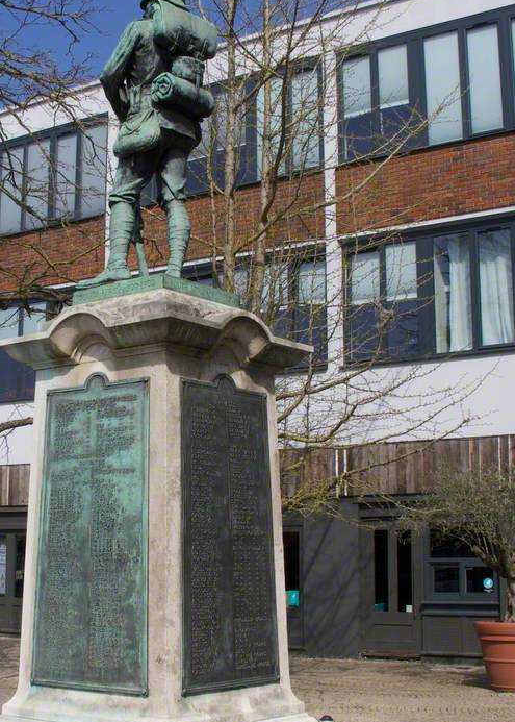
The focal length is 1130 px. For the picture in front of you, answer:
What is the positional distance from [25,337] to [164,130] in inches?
67.3

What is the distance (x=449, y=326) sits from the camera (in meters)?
20.4

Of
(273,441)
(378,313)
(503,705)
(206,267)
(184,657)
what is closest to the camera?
(184,657)

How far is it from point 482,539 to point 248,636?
9.92 m

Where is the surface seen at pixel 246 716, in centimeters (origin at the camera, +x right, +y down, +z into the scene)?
(-7, 215, 685)

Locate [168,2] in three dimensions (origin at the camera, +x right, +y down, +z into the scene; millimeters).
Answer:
(-614, -2451, 7789)

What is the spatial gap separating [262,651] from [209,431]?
4.77 feet

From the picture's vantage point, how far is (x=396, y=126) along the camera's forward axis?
69.5ft

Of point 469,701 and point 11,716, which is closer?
point 11,716

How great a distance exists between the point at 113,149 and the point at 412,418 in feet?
42.8

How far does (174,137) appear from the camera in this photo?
783 centimetres

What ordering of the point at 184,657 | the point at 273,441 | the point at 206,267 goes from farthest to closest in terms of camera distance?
the point at 206,267
the point at 273,441
the point at 184,657

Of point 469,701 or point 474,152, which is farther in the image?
point 474,152

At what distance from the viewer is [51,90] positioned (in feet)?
49.6

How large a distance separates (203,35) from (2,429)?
30.0 feet

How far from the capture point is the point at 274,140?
1790cm

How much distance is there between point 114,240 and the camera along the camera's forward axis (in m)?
7.91

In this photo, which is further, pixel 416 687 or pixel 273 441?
pixel 416 687

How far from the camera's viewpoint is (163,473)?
668 centimetres

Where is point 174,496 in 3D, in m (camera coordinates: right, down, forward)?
(-0.49, 0.80, 6.67)

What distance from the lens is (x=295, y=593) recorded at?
21831 mm

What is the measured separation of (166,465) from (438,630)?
1442 cm

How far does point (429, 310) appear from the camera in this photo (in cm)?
2057
